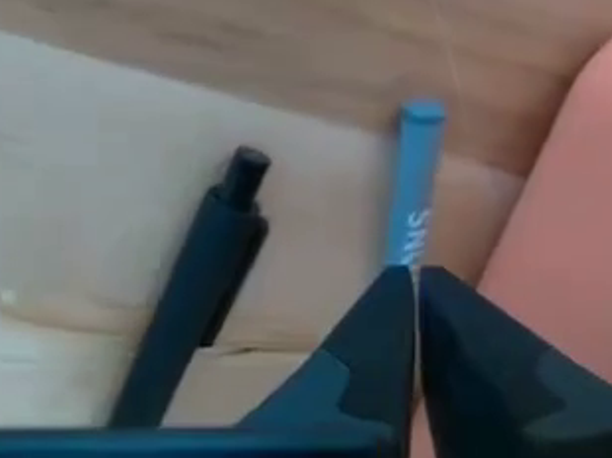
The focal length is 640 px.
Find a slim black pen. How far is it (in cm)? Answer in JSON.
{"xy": [192, 291], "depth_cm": 11.9}
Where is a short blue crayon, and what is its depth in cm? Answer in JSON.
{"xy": [411, 192], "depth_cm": 12.9}
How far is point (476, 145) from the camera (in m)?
0.134
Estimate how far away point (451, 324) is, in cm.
8.2
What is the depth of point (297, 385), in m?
0.066
